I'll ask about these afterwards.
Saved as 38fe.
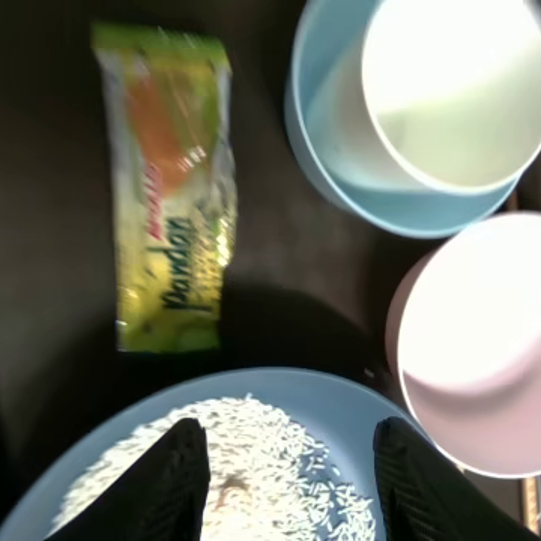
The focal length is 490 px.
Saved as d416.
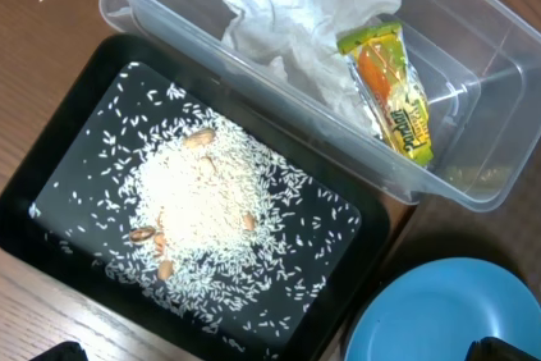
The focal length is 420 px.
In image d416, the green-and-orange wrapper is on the right.
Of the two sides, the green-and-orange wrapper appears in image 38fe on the left.
